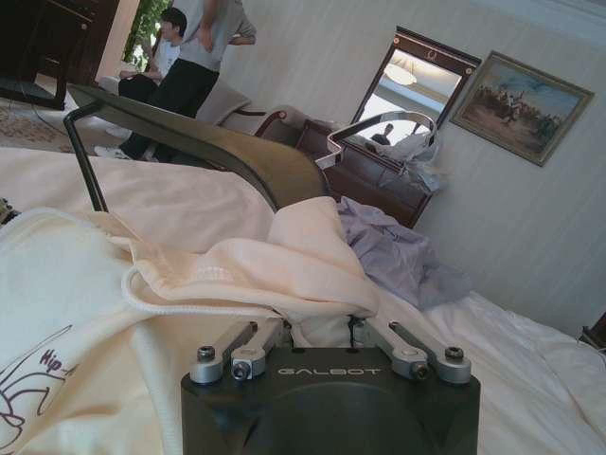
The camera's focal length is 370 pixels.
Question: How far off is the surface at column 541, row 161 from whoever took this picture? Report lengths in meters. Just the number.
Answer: 2.865

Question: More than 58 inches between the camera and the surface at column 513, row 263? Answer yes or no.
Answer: Yes

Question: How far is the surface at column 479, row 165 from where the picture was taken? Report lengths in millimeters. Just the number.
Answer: 3025

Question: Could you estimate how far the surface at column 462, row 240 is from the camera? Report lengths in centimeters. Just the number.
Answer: 312.8

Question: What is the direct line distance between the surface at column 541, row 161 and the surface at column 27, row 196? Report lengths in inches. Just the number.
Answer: 130.2

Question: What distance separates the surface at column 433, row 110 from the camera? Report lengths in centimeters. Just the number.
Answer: 306.5

